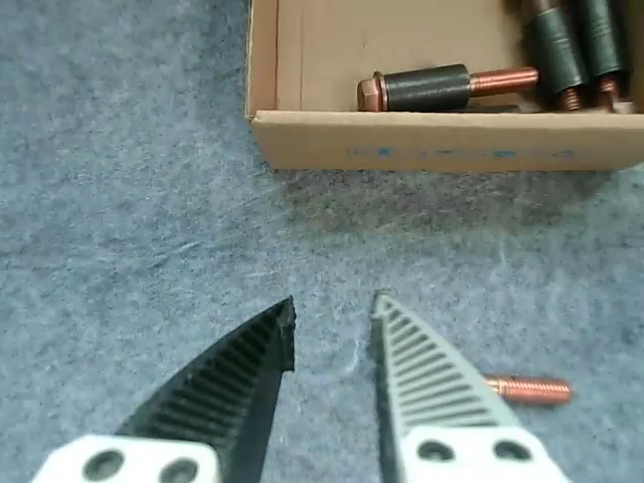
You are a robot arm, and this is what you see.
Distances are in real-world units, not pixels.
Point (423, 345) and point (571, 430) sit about 11.2 centimeters from each other.
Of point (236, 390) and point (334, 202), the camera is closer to point (236, 390).
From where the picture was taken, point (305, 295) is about 18.8 centimeters away.
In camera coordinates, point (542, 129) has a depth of 14.4 centimeters.
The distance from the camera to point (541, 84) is 18.7 centimeters.
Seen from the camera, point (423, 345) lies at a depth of 10.8 centimeters.
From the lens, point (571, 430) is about 17.7 centimeters away.
